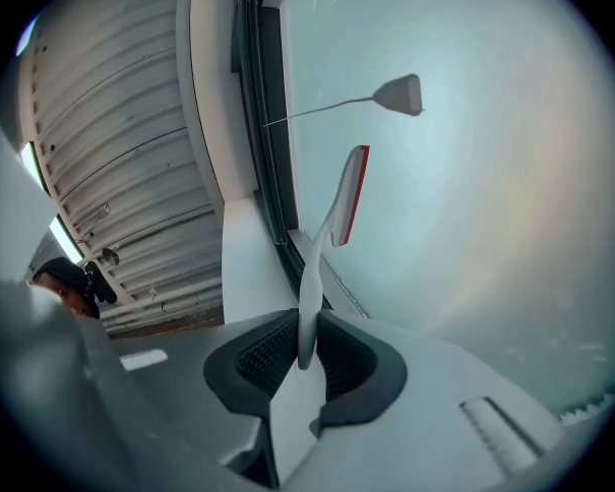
How far does the camera sit from the surface at (285, 98)? Reply in plain English. Answer: Approximately 304 millimeters.
The surface at (263, 230) — depth? Reply in plain English. Answer: Roughly 748 millimeters from the viewpoint.
If I'm looking through this camera, how far away is the surface at (428, 266)? Reply in plain English. Answer: It's 143 millimeters away.
From this vantage point, how far off is the surface at (367, 181)? Reply in plain English. Answer: Maybe 189 millimeters.
Along the camera's optical axis, how much farther is the surface at (352, 264) than the surface at (437, 331)? Reply in plain English. Answer: Around 166 millimeters deeper.
Work out how far the surface at (445, 171) is from the camera's viewpoint. Reply in plain English. Answer: The surface at (445, 171) sits about 94 millimeters away.
